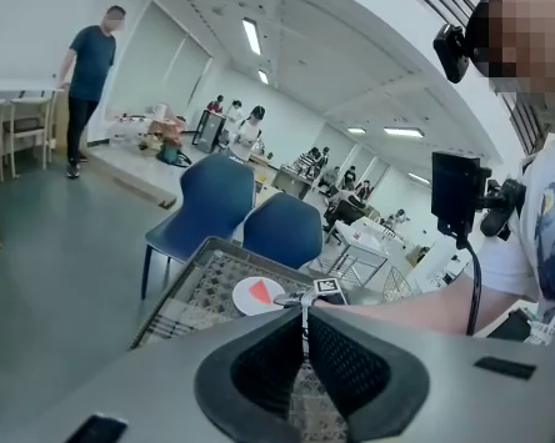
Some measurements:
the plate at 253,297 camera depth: 52.2cm
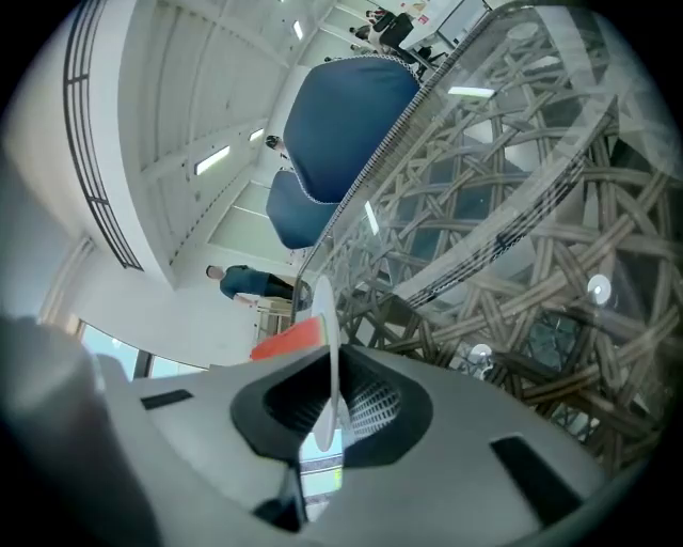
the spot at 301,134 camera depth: 37.8cm
